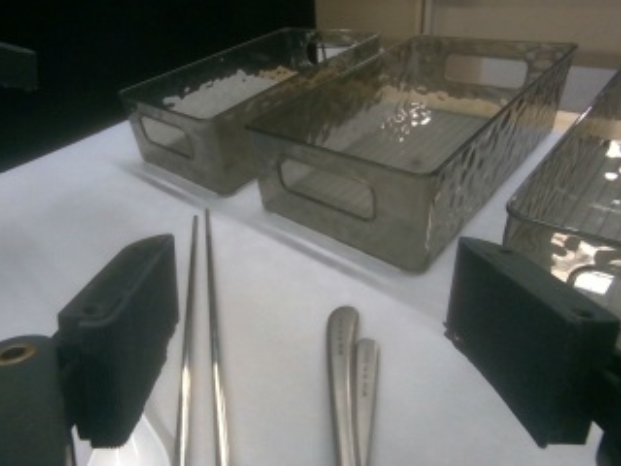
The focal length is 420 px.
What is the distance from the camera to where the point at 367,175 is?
259mm

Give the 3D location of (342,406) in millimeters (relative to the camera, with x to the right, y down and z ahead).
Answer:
(15, 86, 210)

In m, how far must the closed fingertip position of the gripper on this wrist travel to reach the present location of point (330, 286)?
0.17

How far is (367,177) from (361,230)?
0.147ft

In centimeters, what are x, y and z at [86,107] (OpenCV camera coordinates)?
(-34.8, -19.4, 62.5)

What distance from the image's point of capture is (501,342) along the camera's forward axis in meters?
0.08

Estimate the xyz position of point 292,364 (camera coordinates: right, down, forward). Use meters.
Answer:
(-0.011, 0.073, 0.236)

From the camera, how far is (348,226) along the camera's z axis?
0.978ft

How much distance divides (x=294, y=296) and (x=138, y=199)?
0.21 m

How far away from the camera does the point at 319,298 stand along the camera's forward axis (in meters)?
0.27

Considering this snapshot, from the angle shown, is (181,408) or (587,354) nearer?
(587,354)

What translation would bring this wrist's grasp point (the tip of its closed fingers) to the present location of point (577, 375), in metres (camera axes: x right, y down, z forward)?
(0.042, 0.016, -0.043)

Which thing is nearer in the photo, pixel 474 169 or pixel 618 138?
pixel 474 169

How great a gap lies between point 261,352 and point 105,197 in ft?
0.85

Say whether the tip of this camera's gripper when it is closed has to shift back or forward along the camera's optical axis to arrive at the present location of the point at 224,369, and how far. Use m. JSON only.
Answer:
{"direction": "forward", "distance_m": 0.123}

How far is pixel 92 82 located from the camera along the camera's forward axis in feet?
2.04

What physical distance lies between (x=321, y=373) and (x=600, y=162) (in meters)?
0.30

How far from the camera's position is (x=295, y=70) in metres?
0.59

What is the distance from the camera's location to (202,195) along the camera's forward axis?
0.39 meters

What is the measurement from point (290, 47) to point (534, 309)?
57.0 cm

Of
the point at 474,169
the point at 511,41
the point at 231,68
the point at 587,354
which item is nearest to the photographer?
the point at 587,354

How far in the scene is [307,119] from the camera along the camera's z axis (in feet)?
1.22

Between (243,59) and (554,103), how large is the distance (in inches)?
13.61

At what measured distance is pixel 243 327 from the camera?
0.853ft

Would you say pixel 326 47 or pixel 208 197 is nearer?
pixel 208 197

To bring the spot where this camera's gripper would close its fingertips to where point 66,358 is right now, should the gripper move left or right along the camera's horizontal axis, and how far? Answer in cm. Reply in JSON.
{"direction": "left", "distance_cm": 3.6}

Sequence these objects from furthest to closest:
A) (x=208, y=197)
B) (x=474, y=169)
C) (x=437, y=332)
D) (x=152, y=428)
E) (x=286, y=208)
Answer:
(x=208, y=197) → (x=286, y=208) → (x=474, y=169) → (x=437, y=332) → (x=152, y=428)
